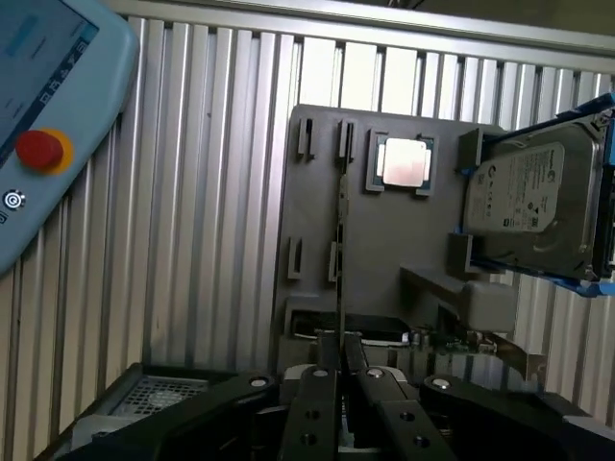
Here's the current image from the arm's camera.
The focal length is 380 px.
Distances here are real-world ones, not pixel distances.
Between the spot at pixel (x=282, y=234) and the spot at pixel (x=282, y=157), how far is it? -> Just about 7.2 cm.
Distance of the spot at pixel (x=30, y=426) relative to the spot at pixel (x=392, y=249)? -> Best guess: 37.6 cm.
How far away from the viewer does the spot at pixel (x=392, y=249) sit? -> Around 36.1 cm.
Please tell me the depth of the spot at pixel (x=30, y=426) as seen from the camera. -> 34.7 cm.
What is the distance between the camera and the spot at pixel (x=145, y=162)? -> The camera is 34.7 cm from the spot at pixel (x=145, y=162).
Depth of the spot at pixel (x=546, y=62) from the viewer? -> Looks like 37.3 cm.
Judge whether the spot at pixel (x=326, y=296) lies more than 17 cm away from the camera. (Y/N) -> Y
